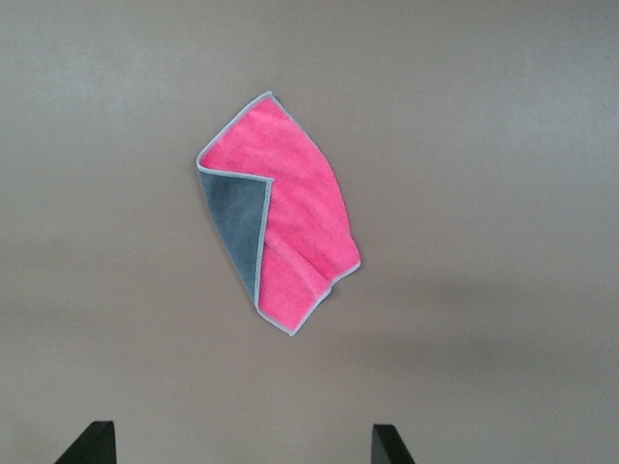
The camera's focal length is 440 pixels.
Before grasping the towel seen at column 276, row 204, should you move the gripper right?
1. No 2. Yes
2.
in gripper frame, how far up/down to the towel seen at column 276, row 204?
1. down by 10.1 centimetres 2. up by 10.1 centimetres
2.
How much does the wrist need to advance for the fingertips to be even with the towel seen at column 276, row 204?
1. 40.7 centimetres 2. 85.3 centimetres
1.
